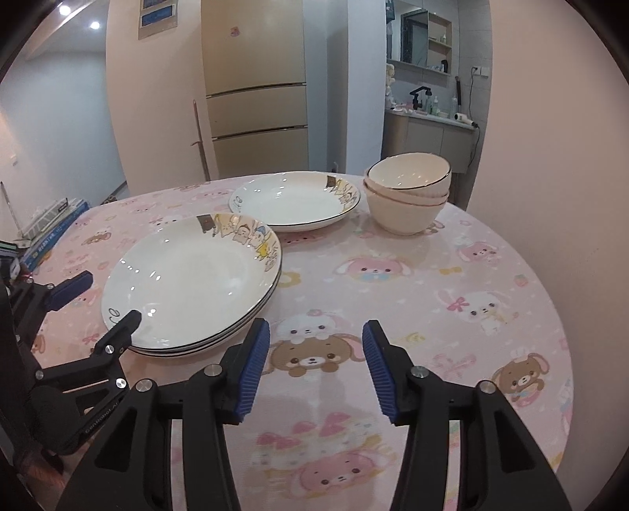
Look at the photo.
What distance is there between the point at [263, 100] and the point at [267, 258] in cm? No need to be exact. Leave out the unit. 115
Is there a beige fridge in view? Yes
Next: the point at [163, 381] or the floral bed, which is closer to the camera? Not visible
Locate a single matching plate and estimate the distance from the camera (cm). [291, 200], 41 cm
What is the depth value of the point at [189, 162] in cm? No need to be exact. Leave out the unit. 150
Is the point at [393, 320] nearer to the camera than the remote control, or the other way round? Remote control not found
